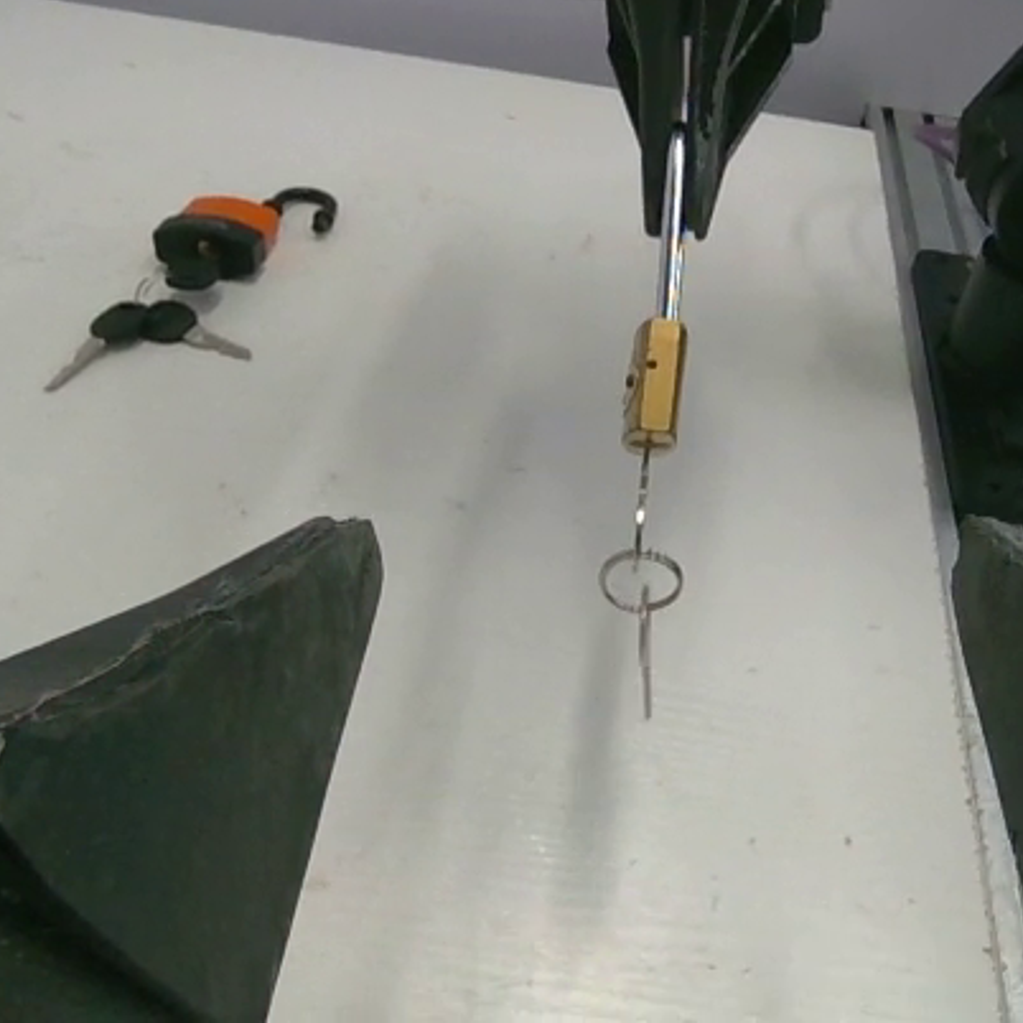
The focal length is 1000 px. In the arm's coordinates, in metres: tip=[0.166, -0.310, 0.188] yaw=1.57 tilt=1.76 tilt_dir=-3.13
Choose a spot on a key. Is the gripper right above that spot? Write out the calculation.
Key: at (115, 329)
Going straight down, the gripper lands at: (591, 997)
Gap right in the image: about -0.216 m
Gap up in the image: about 0.240 m
Image right, in the arm's axes = (cos(yaw), sin(yaw)) = (cos(1.57), sin(1.57)) = (0.001, 1.000)
Image up, in the arm's axes = (-sin(yaw), cos(yaw)) = (-1.000, 0.001)
Move = gap right * image right + gap up * image up = -0.216 * (0.001, 1.000) + 0.240 * (-1.000, 0.001) = (-0.240, -0.216) m
New position = tip + move = (0.166, -0.310) + (-0.240, -0.216) = (-0.074, -0.526) m
Length of the move = sqrt((-0.240)^2 + (-0.216)^2) = 0.323 m
Lined up (within 0.02 m)? 0.323 >= 0.02, so no
